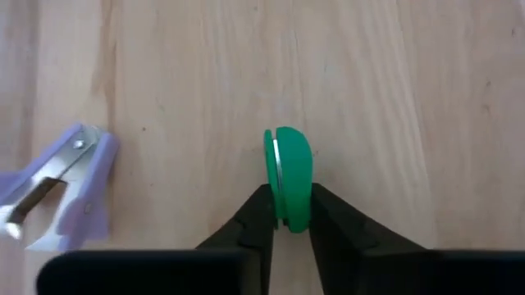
Query: To shift the view from the lilac staple remover toward the green tape roll, should the camera pan right or left?
A. left B. right
Result: B.
Query: Which is nearer the right edge of the frame, the green tape roll or the lilac staple remover?
A. the green tape roll B. the lilac staple remover
Result: A.
